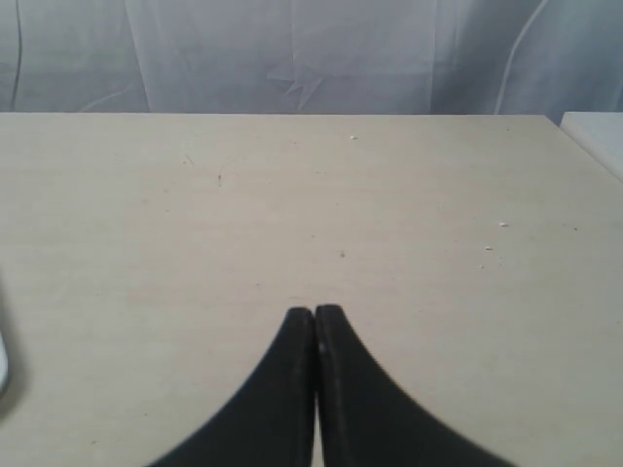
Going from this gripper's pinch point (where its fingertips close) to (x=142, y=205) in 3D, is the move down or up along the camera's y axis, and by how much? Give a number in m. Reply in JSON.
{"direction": "up", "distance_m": 0.041}

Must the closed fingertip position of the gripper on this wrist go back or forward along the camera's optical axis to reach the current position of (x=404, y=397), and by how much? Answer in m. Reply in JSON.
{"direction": "back", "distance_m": 0.043}

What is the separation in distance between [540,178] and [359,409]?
0.55 metres

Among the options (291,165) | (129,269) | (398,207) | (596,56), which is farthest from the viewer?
(596,56)

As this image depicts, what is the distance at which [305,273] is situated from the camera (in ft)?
1.33

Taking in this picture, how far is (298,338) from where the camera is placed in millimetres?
98

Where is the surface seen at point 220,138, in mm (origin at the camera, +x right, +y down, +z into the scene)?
(-117, -98, 626)

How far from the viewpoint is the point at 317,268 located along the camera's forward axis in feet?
1.35

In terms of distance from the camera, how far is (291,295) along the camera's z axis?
1.257 ft

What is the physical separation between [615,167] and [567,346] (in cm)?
33.0

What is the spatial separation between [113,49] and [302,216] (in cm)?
51.4

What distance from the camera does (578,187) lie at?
53.8cm

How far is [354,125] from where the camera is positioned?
67.4 centimetres

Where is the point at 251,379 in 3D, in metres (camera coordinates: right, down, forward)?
(-0.010, 0.029, 0.083)

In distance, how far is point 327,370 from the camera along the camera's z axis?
0.09 metres

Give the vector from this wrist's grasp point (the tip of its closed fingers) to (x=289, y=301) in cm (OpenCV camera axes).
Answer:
(-1.8, 3.6, 25.8)

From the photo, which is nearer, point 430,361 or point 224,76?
point 430,361

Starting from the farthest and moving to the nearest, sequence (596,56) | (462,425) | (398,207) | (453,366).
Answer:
1. (596,56)
2. (398,207)
3. (453,366)
4. (462,425)

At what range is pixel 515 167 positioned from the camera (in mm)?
575

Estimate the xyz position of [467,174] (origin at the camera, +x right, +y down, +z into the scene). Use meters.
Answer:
(0.183, -0.045, 0.559)

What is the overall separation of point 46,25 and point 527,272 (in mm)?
781

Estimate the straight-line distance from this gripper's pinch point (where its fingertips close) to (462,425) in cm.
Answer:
21.8

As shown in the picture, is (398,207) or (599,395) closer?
(599,395)

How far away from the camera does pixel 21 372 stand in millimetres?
319

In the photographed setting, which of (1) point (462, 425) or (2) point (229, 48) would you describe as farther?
(2) point (229, 48)

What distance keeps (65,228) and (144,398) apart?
0.22 m

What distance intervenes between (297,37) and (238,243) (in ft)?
1.48
